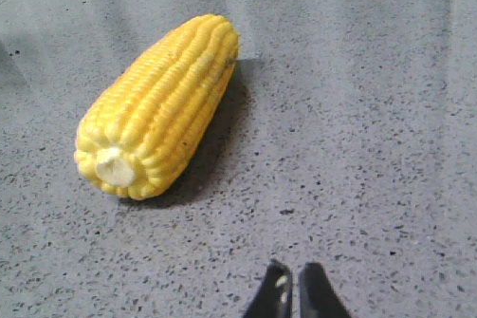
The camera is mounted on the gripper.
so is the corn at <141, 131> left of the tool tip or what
Yes
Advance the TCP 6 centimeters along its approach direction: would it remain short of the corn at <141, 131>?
Yes
